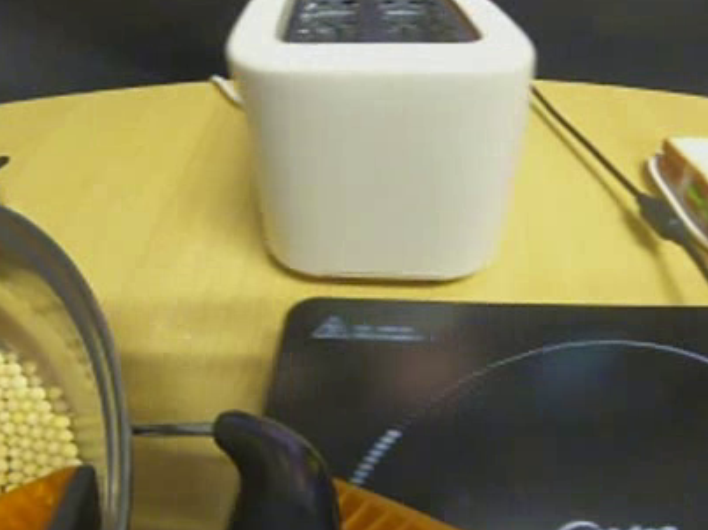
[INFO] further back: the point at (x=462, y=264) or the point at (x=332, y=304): point at (x=462, y=264)
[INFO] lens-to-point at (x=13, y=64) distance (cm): 57
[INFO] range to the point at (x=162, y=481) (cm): 20
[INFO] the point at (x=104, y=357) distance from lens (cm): 12
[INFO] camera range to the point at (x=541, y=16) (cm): 51
